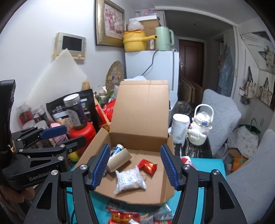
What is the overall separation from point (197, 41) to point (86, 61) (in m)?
3.70

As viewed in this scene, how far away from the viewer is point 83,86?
38.8 centimetres

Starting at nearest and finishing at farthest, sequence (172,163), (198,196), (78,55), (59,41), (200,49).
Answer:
(172,163) < (198,196) < (59,41) < (78,55) < (200,49)

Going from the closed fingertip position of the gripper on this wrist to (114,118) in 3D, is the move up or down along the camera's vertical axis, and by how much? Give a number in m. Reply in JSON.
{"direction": "up", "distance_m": 0.034}

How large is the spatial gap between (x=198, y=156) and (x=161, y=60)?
81.0 centimetres

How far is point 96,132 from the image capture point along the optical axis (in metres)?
0.45

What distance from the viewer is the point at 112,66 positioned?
0.59 m

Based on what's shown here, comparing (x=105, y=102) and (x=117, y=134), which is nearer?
(x=117, y=134)

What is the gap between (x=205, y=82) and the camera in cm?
288.8

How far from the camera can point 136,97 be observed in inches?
17.43

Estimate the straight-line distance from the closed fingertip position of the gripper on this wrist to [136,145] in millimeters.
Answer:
303

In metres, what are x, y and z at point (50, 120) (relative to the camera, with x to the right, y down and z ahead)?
(-0.389, 0.014, 0.371)

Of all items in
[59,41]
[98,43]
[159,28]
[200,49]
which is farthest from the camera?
[200,49]

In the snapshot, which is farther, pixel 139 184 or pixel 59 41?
pixel 59 41

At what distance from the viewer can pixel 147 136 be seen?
38.7 cm

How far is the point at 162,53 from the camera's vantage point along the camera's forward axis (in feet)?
2.57

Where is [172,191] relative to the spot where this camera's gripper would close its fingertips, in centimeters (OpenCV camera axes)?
(8.1, 12.9, 5.6)

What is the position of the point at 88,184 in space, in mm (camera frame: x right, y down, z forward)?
(-34, 49, 62)

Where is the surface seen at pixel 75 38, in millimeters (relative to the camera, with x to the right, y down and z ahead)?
(-342, -451, 405)

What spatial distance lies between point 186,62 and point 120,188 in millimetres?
3894

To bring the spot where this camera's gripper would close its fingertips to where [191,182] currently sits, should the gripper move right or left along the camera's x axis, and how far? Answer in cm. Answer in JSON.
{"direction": "right", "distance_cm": 4.0}

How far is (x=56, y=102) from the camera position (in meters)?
0.35

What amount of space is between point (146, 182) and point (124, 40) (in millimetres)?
1083

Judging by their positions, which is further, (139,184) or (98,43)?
(98,43)

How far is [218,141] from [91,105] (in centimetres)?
64.9

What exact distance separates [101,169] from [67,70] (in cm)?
56.1

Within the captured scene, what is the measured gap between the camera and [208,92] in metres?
0.65
